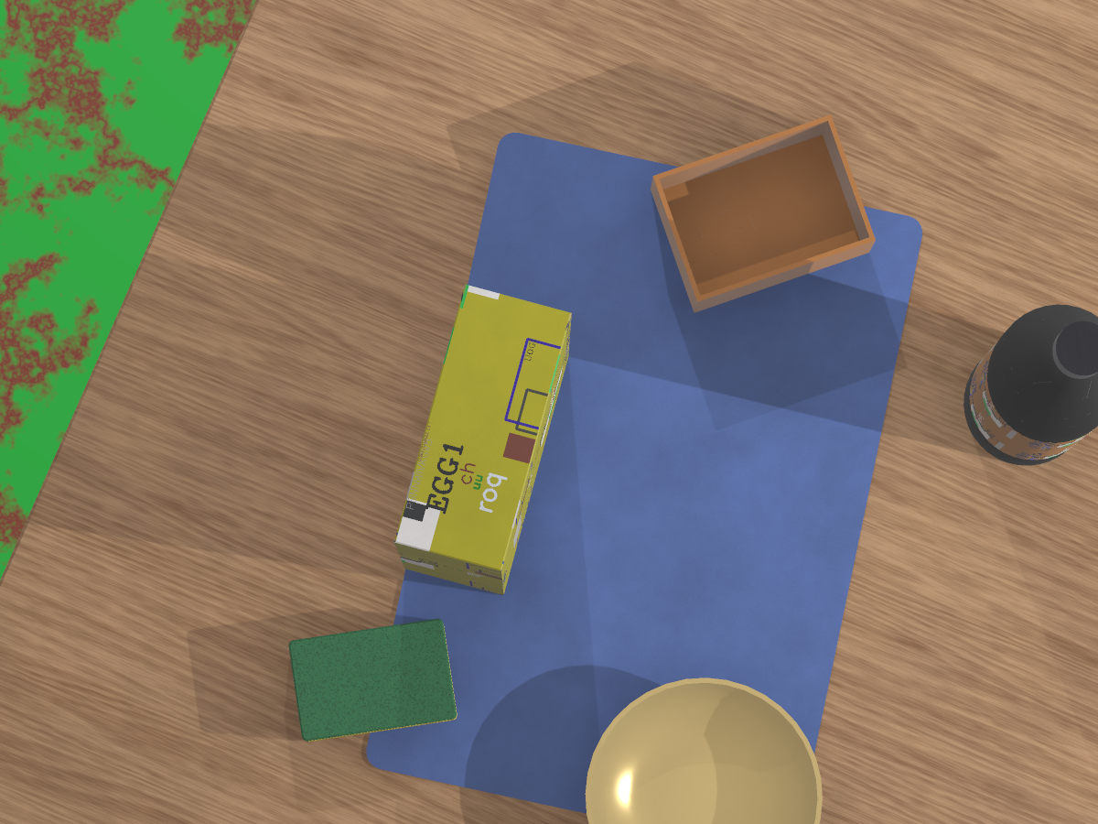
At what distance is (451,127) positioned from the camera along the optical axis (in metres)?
2.911

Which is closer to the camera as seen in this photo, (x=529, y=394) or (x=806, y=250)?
(x=529, y=394)

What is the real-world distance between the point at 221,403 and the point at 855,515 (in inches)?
15.38

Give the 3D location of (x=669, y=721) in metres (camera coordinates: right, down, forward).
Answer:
(0.072, 0.186, 2.864)

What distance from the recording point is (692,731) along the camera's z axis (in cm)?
286.9

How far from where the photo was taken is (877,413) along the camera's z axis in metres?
2.894

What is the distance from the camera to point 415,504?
266.0 centimetres

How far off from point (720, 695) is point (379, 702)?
0.671ft

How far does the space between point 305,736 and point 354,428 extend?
0.191 metres

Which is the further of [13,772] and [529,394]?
[13,772]

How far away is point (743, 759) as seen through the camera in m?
2.869

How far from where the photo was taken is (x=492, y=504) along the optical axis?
2661mm

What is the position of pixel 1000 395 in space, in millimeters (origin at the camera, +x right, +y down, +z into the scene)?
(257, -9, 2707)

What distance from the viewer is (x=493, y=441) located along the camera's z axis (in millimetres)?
2664

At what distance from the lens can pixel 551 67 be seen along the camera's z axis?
9.564 feet

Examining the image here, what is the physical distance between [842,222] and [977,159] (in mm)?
92
